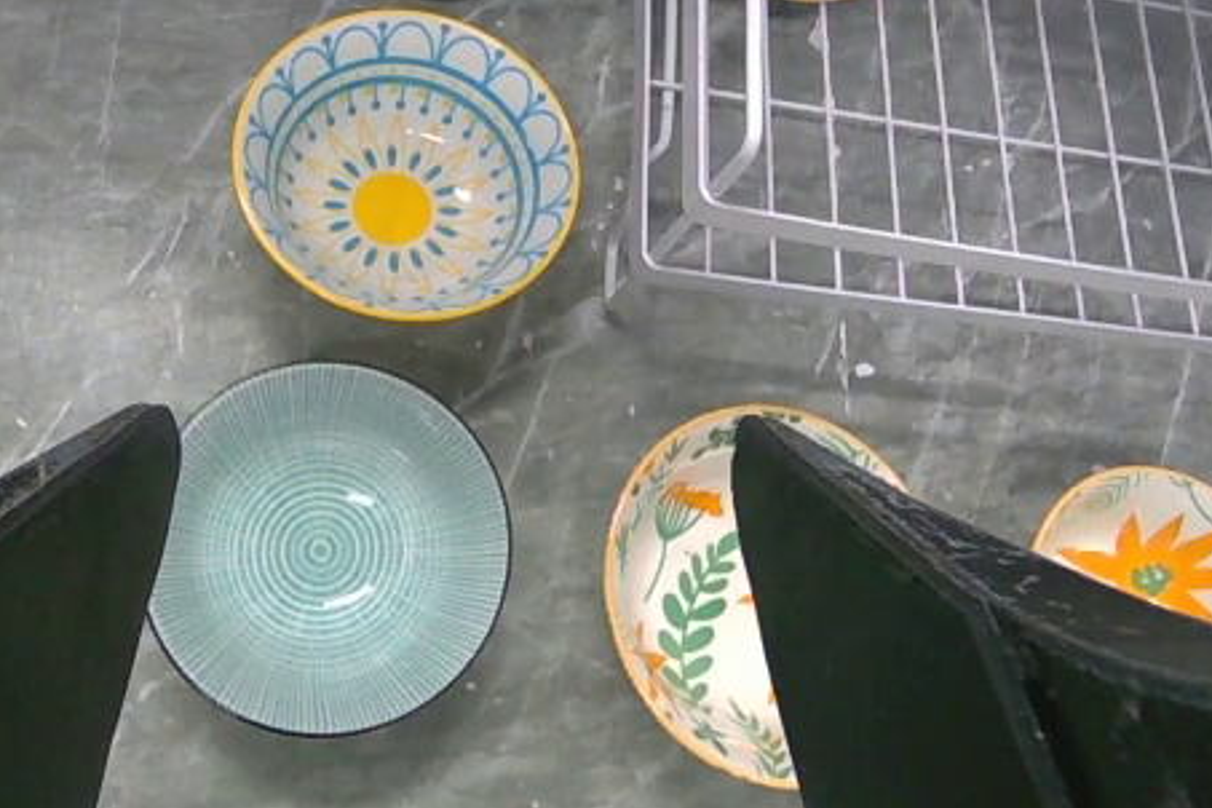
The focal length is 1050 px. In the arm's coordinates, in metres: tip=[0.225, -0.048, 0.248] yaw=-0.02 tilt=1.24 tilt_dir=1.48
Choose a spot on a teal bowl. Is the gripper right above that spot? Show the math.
Teal bowl: at (335, 568)
Going straight down, the gripper lands at: (340, 586)
Error right in the image ≈ -0.002 m
Error up in the image ≈ 0.006 m
Image right, in the arm's axes = (cos(yaw), sin(yaw)) = (cos(-0.02), sin(-0.02)) = (1.000, -0.020)
Image up, in the arm's axes = (-sin(yaw), cos(yaw)) = (0.020, 1.000)
Move = error right · image right + error up · image up = -0.002 · (1.000, -0.020) + 0.006 · (0.020, 1.000) = (-0.002, 0.006) m
New position = tip + move = (0.225, -0.048) + (-0.002, 0.006) = (0.223, -0.042) m
Distance to move = √((-0.002)² + 0.006²) = 0.006 m
Lined up (within 0.02 m)? 0.006 < 0.02, so yes
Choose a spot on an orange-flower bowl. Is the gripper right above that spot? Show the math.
Orange-flower bowl: at (680, 600)
Going straight down, the gripper lands at: (340, 586)
Error right in the image ≈ 0.124 m
Error up in the image ≈ -0.002 m
Image right, in the arm's axes = (cos(yaw), sin(yaw)) = (cos(-0.02), sin(-0.02)) = (1.000, -0.020)
Image up, in the arm's axes = (-sin(yaw), cos(yaw)) = (0.020, 1.000)
Move = error right · image right + error up · image up = 0.124 · (1.000, -0.020) + (-0.002) · (0.020, 1.000) = (0.124, -0.004) m
New position = tip + move = (0.225, -0.048) + (0.124, -0.004) = (0.349, -0.052) m
Distance to move = √(0.124² + (-0.004)²) = 0.124 m
Lined up (within 0.02 m)? 0.124 ≥ 0.02, so no
